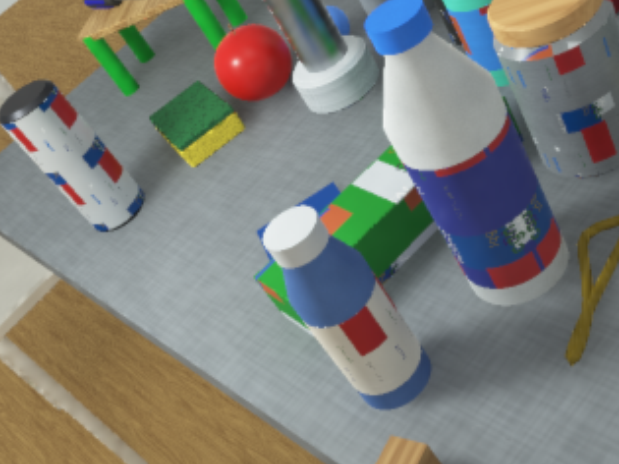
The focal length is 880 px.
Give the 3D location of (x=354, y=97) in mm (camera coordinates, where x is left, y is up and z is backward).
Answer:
(-38, 112, -736)

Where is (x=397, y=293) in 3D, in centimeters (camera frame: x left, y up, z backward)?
(-5.6, -3.9, -55.3)

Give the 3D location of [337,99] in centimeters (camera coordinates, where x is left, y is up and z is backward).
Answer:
(-2.3, 11.0, -73.5)

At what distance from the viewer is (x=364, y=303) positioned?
44.5 centimetres

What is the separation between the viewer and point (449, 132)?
1.388 feet

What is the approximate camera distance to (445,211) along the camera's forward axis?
0.46 metres

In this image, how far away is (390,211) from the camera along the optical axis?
0.55 meters

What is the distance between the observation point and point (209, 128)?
0.79 m

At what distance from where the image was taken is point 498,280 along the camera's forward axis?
1.598 feet

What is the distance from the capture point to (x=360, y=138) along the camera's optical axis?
70.2 centimetres

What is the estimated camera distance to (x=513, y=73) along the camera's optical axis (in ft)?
1.66

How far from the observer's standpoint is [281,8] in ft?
2.30
